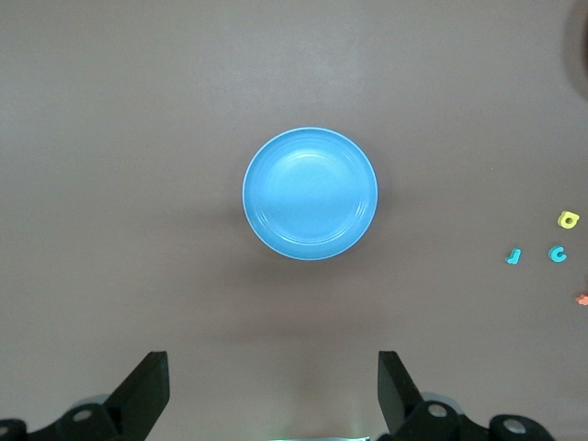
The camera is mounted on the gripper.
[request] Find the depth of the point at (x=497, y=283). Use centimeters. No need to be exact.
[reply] 58
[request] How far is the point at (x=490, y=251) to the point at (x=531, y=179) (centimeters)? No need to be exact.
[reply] 12
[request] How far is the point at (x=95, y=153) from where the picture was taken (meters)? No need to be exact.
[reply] 0.53
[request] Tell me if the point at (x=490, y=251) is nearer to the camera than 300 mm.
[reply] No.
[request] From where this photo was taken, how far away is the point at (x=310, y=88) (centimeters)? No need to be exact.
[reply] 50
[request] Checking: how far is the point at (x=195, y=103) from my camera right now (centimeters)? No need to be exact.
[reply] 51
